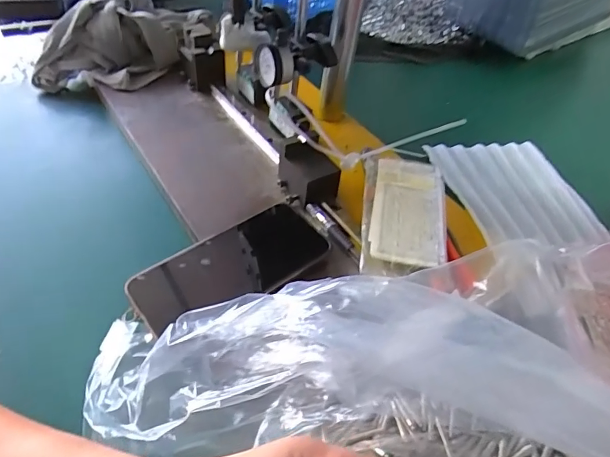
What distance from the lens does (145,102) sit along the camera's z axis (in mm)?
553

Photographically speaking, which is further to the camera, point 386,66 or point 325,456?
point 386,66

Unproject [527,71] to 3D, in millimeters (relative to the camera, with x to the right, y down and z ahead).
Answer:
(382, -270, 776)

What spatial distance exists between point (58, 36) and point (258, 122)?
0.937 ft

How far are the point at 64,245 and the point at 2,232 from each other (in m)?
0.07

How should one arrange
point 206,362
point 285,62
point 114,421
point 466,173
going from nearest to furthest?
point 114,421 → point 206,362 → point 285,62 → point 466,173

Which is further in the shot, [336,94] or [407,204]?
[336,94]

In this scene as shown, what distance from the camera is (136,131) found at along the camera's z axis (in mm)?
516

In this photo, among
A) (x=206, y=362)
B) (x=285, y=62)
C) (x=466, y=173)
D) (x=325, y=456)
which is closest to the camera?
(x=325, y=456)

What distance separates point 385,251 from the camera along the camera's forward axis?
377 millimetres

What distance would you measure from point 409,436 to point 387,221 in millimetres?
175

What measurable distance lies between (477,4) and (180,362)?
2.276ft

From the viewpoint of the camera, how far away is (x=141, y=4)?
2.032ft

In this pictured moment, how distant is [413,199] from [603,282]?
16.6cm

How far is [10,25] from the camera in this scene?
70.4 cm

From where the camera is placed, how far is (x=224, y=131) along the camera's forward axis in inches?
20.40

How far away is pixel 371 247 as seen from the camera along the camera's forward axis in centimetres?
37.9

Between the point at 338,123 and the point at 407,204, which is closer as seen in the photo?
the point at 407,204

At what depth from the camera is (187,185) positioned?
1.537 ft

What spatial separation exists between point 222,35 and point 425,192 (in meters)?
0.24

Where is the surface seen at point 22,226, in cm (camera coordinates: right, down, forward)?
(-31.8, -0.2, 50.8)

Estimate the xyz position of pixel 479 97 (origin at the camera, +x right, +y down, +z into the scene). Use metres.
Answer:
(0.305, -0.229, 0.791)

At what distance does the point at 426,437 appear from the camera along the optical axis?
30.3 centimetres
